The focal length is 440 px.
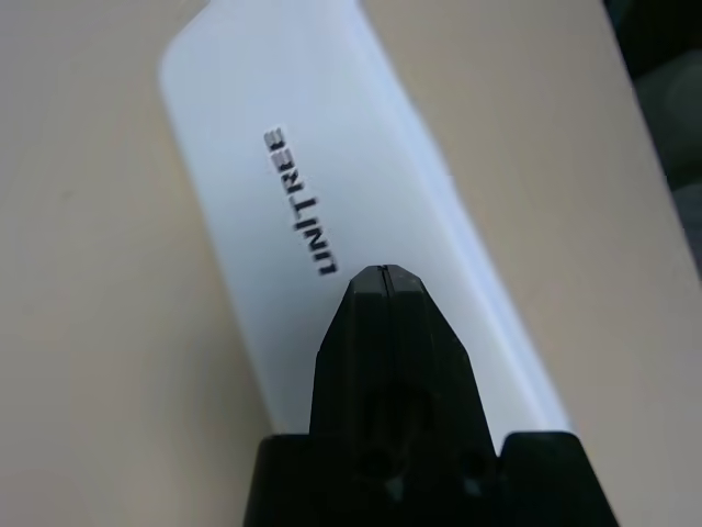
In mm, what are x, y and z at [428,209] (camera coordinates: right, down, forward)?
(22, -17, 127)

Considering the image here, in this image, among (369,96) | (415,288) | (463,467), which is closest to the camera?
(463,467)

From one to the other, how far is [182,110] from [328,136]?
6.0 centimetres

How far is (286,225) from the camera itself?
0.136 metres

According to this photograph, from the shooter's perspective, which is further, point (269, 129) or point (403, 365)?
point (269, 129)

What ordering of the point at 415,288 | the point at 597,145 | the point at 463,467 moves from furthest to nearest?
1. the point at 597,145
2. the point at 415,288
3. the point at 463,467

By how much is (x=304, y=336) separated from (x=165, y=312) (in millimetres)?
52

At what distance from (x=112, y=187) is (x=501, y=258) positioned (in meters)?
0.144

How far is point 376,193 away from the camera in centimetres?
12.9

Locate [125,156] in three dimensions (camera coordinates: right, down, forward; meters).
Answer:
(-0.078, -0.038, 0.149)

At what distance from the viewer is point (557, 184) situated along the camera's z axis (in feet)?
0.578

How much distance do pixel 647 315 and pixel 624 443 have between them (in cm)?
4.7

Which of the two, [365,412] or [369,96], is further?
[369,96]

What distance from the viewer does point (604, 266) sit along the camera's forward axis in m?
0.167

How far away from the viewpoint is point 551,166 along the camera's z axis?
178mm

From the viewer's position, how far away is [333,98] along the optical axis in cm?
13.6

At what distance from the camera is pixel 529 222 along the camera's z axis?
0.174 metres

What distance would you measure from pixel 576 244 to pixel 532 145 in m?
0.045

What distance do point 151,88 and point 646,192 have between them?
19.6 centimetres

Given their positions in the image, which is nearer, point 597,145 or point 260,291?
point 260,291

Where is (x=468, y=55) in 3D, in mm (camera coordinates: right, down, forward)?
(52, -94, 193)

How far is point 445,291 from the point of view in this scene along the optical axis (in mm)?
124

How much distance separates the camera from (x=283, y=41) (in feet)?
0.470
